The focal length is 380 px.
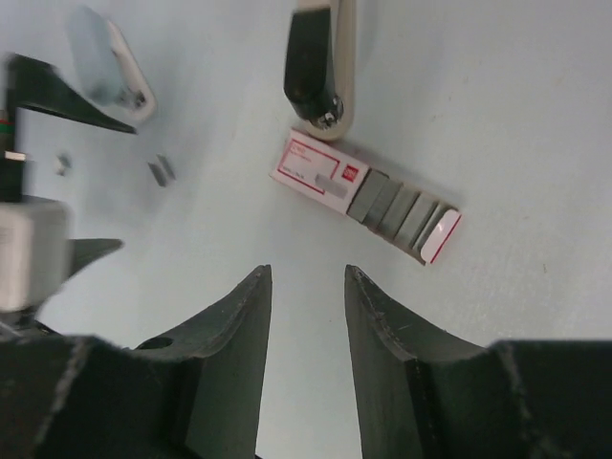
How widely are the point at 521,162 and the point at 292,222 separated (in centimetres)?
16.0

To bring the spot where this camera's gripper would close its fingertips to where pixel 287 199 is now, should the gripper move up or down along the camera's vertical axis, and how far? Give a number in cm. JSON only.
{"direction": "up", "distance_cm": 4.2}

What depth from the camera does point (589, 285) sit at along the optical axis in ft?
0.72

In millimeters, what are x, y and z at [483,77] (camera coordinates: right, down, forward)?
(113, -101, 243)

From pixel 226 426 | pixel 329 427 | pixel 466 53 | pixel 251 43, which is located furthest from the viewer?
pixel 251 43

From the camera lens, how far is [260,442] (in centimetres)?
28.8

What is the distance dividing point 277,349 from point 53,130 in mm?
328

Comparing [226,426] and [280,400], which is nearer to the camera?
[226,426]

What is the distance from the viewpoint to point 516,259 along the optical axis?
23.2 cm

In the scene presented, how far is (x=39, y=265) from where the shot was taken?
151 millimetres

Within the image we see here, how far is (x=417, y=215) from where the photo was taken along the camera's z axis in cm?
24.7

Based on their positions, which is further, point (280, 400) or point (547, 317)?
point (280, 400)

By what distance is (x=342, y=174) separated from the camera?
26.0cm

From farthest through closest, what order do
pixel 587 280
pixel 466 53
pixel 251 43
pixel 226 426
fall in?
1. pixel 251 43
2. pixel 466 53
3. pixel 587 280
4. pixel 226 426

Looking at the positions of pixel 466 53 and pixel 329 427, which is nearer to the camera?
pixel 466 53

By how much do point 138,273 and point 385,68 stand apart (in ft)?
0.88

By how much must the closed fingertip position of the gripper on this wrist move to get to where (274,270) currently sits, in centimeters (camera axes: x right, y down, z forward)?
(-2.6, 1.2, 13.9)

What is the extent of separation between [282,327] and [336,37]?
21.8 centimetres

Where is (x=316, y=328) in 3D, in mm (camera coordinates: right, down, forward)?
(4, 71, 276)

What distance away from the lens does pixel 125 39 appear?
0.36 m

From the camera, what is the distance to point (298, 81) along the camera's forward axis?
22.2 cm

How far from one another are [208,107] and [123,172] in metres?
0.11

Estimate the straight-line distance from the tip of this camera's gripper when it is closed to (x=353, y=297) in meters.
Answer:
0.04

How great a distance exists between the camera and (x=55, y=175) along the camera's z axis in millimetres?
381

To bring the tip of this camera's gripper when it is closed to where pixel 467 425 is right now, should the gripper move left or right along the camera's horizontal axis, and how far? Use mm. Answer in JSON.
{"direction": "right", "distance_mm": 19}

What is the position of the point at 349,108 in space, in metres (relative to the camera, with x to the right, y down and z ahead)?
(0.028, -0.088, 0.267)

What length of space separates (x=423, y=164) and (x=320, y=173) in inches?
2.76
